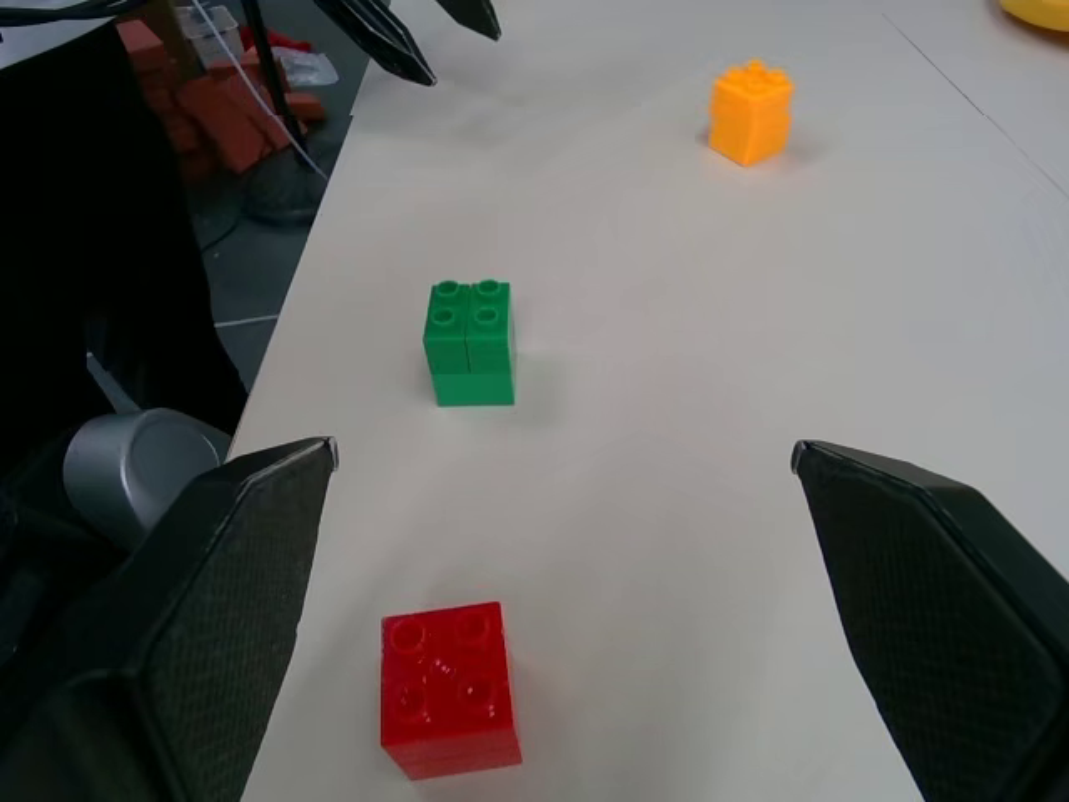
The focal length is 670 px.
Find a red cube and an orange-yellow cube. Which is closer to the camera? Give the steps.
Red cube: at (446, 694), depth ≈ 14.7 cm
Orange-yellow cube: at (752, 96), depth ≈ 34.0 cm
Comparison: 14.7 < 34.0
Closer: red cube
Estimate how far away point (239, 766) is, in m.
0.07
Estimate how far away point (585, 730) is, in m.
0.17
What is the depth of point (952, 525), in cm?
6.7
